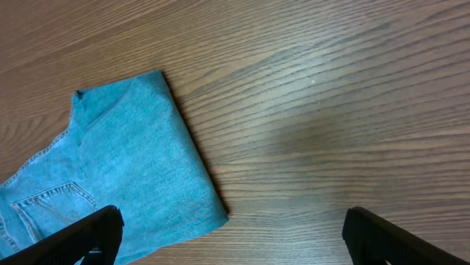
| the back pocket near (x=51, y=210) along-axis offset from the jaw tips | 229 mm |
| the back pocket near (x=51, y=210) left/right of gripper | left |
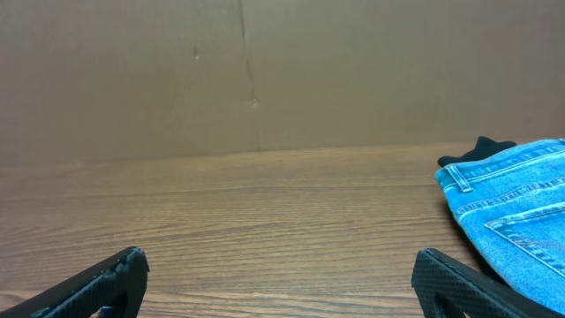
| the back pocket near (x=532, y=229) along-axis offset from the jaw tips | 171 mm |
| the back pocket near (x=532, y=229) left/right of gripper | right |
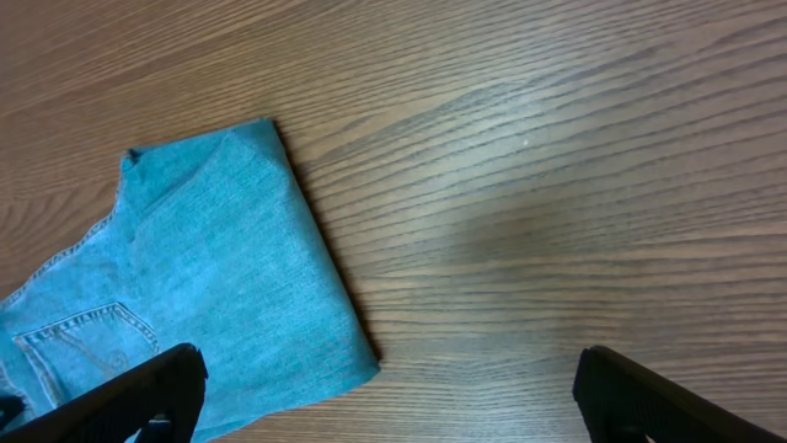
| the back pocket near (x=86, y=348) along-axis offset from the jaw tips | 227 mm |
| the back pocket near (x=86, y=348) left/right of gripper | left |
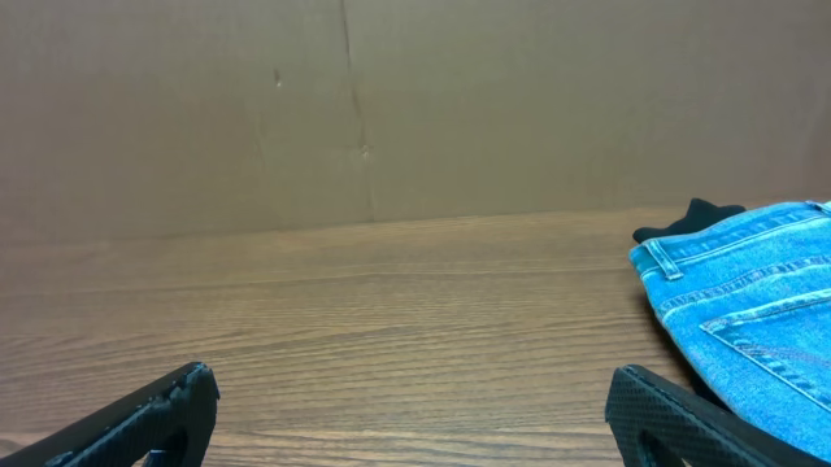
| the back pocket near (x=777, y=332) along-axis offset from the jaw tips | 174 mm |
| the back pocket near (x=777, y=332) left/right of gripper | right |
